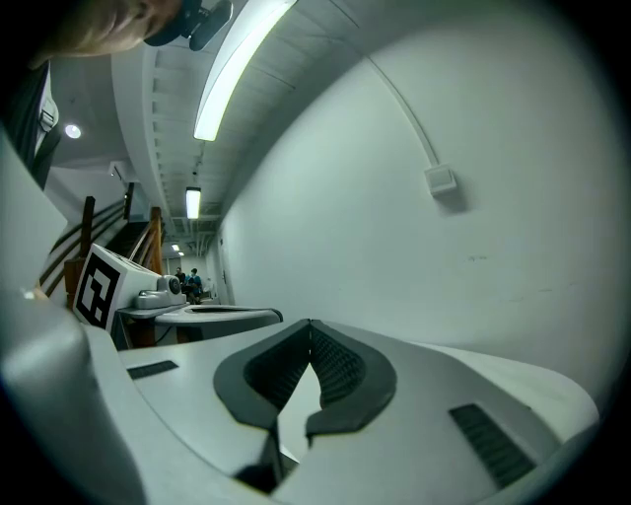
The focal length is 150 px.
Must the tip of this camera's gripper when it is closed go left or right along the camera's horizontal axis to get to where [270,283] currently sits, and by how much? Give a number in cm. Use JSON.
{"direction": "left", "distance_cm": 39.2}

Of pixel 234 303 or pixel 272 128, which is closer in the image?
pixel 272 128

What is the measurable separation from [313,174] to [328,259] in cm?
51.6

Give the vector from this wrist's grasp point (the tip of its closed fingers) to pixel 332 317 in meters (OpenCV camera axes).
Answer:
(0.119, 0.339, 0.700)

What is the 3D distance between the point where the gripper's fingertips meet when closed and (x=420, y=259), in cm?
53.9

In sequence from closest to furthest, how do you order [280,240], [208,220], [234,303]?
[280,240], [234,303], [208,220]

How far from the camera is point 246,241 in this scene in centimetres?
175.6

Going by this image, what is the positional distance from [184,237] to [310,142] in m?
4.460

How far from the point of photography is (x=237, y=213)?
6.669 feet

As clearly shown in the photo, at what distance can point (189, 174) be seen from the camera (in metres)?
1.720

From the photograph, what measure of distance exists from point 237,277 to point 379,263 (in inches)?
90.20

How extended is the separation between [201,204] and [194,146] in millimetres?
1730

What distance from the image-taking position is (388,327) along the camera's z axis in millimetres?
566

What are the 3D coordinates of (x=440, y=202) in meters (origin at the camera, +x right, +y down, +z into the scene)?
(0.430, -0.155, 0.405)

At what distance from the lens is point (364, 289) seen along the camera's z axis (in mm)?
654

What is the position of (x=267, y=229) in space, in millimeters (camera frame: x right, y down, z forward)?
(-411, -174, 1312)

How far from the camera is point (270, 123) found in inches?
47.82

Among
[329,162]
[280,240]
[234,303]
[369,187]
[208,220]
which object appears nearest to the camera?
[369,187]

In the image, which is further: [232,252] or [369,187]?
[232,252]

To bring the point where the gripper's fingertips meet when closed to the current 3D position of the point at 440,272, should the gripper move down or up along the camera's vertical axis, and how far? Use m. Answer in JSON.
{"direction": "down", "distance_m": 0.030}

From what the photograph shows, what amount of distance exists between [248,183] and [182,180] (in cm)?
134.9

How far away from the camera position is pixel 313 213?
86.7cm

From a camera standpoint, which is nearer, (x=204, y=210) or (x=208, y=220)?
(x=204, y=210)

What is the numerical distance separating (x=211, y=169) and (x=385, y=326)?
8.701 ft

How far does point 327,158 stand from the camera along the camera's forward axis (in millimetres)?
744

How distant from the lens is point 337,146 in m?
0.688

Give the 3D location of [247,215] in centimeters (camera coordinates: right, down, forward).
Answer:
(-77.5, -39.3, 167.6)
